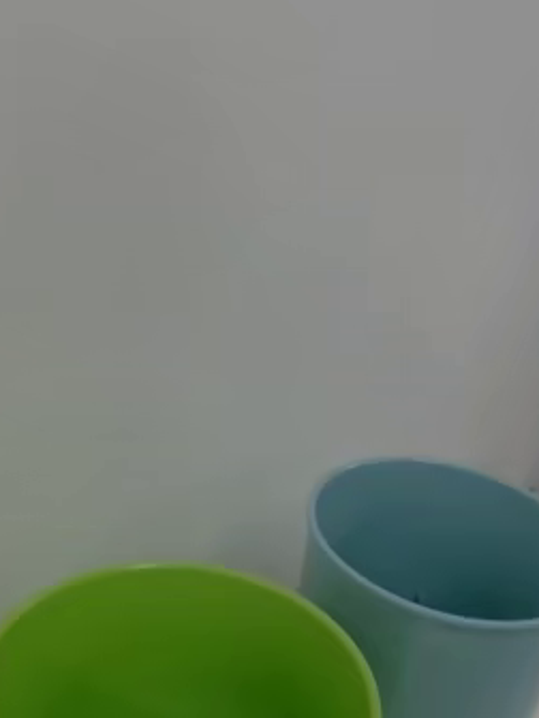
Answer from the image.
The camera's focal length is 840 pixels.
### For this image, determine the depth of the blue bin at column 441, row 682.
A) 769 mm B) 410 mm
B

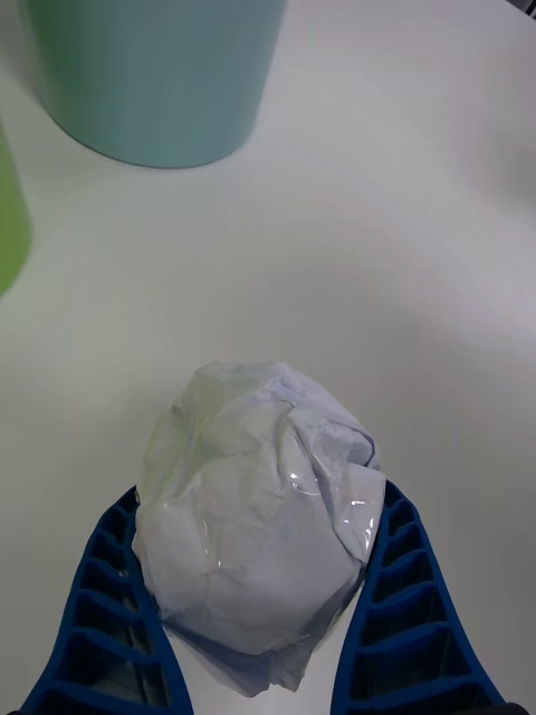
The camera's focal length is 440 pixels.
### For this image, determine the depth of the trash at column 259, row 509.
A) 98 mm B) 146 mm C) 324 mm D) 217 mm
A

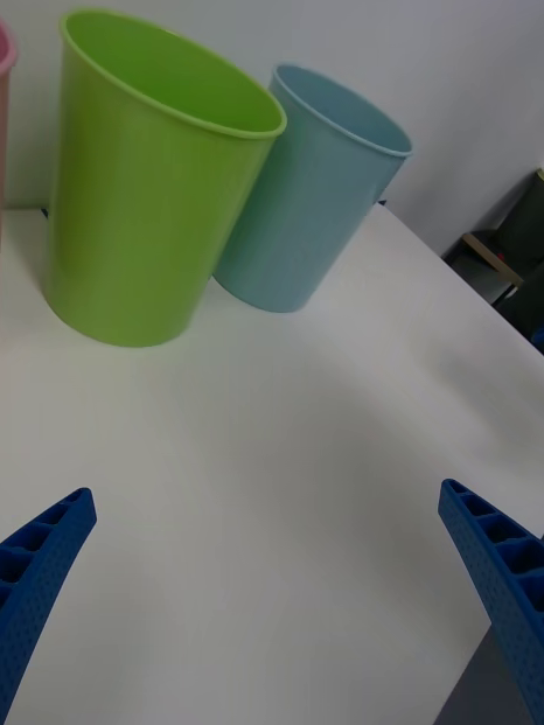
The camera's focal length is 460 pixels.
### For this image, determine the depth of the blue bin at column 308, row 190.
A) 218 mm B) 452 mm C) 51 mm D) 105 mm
B

